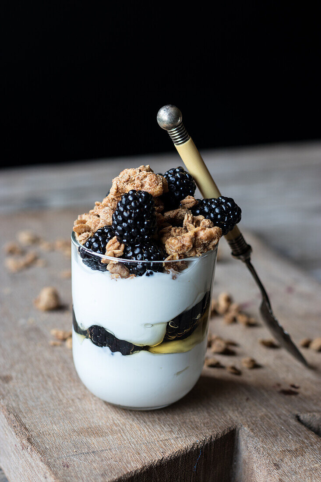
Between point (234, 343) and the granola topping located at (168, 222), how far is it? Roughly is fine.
13 centimetres
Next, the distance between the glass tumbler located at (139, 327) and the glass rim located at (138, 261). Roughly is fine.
4 centimetres
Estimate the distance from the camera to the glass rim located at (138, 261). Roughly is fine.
37 centimetres
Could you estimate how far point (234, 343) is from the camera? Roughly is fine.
49 centimetres
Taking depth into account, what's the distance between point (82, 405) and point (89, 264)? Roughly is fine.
8 centimetres
